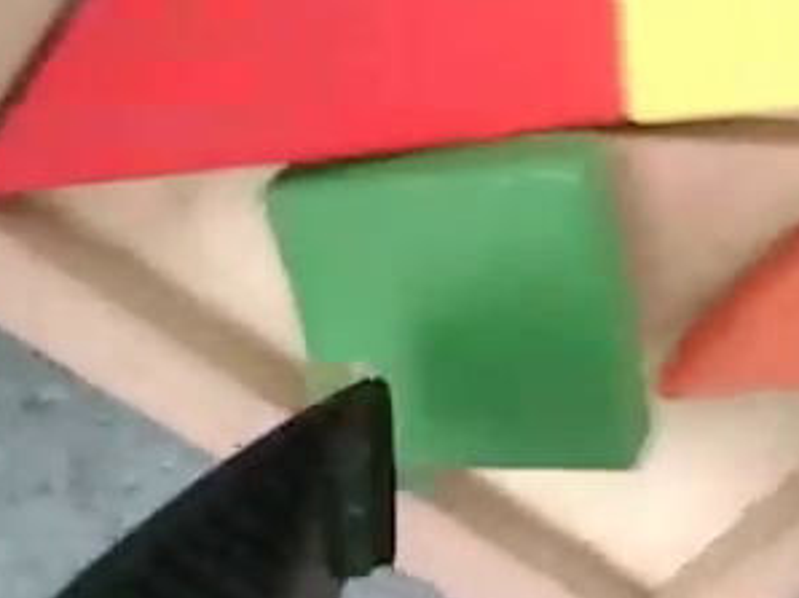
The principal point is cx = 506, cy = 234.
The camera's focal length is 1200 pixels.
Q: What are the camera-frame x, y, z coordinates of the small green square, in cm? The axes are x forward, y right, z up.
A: (12.9, -0.4, -0.7)
